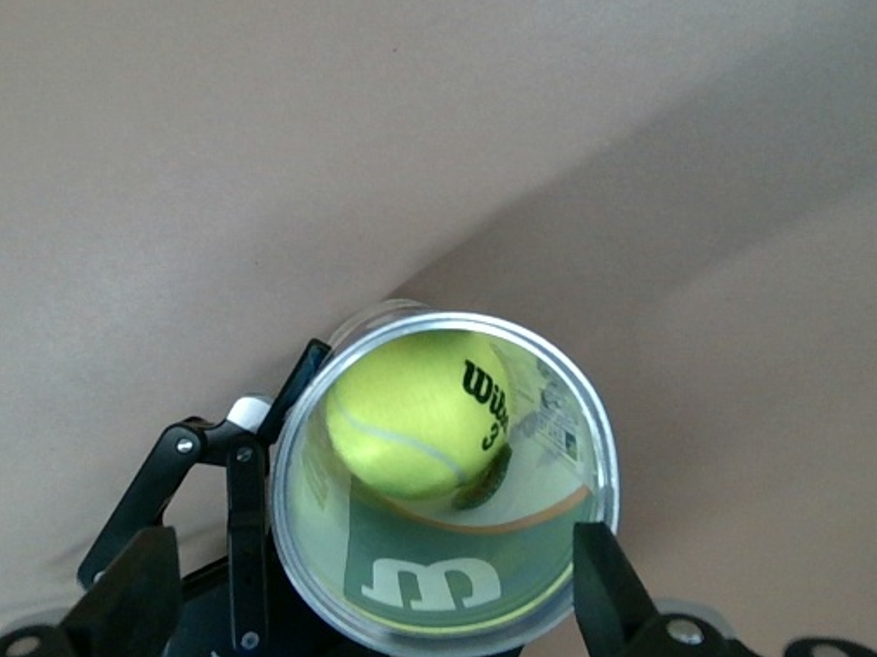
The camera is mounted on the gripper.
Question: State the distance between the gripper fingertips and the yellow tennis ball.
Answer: 1.7in

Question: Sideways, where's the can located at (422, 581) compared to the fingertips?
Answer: 0.5in right

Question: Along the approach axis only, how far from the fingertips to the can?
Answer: 0.8in

